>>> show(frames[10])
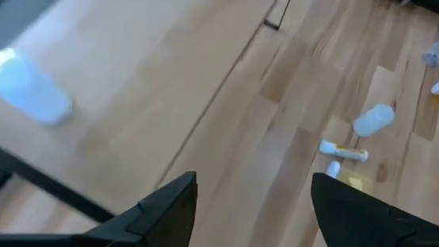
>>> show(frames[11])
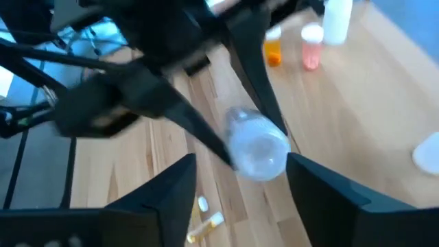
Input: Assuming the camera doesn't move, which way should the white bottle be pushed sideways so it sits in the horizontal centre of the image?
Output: left
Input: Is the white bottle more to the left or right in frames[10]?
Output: left
